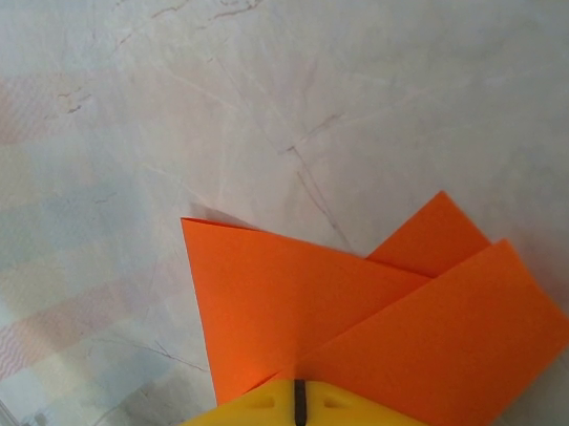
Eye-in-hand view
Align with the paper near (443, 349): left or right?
Right
